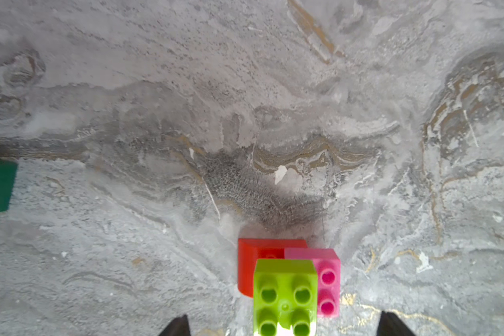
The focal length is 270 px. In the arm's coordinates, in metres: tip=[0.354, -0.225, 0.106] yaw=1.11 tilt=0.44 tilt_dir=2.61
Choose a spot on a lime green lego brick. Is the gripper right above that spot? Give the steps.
Lime green lego brick: pixel (284, 279)
Spot straight below the gripper: (282, 281)
Error right in the picture ≈ 0.001 m
Error up in the picture ≈ 0.000 m
Picture right, in the arm's axes = (cos(yaw), sin(yaw)) = (cos(1.11), sin(1.11)) = (0.445, 0.896)
Picture up, in the arm's axes = (-sin(yaw), cos(yaw)) = (-0.896, 0.445)
Move = error right × picture right + error up × picture up = 0.001 × (0.445, 0.896) + 0.000 × (-0.896, 0.445) = (0.000, 0.001) m
New position = tip + move = (0.354, -0.225) + (0.000, 0.001) = (0.354, -0.224) m
Length of the move = √(0.000² + 0.001²) = 0.001 m
Lined up (within 0.02 m)? 0.001 < 0.02, so yes
